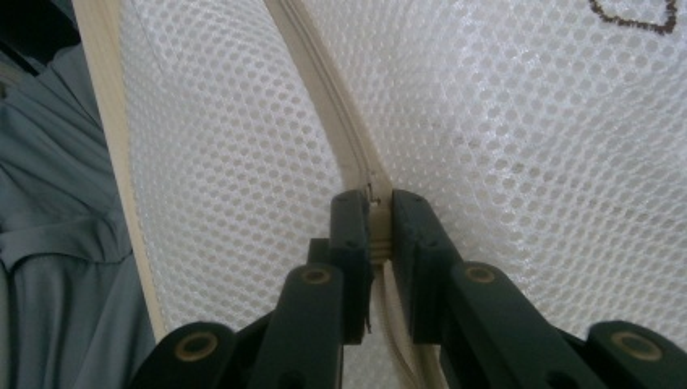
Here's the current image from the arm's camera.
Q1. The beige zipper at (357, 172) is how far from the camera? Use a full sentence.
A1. The estimated depth of the beige zipper at (357, 172) from the camera is 0.102 m.

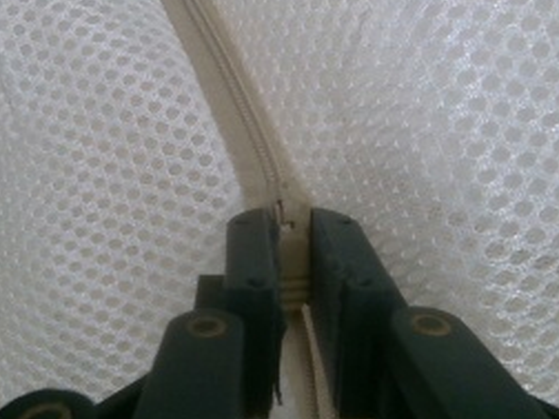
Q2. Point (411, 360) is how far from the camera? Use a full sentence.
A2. The estimated depth of point (411, 360) from the camera is 0.064 m.

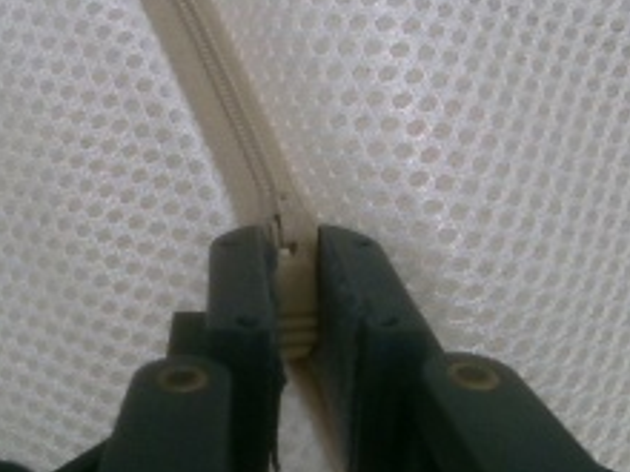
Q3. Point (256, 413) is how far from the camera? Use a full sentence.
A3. The estimated depth of point (256, 413) from the camera is 0.076 m.

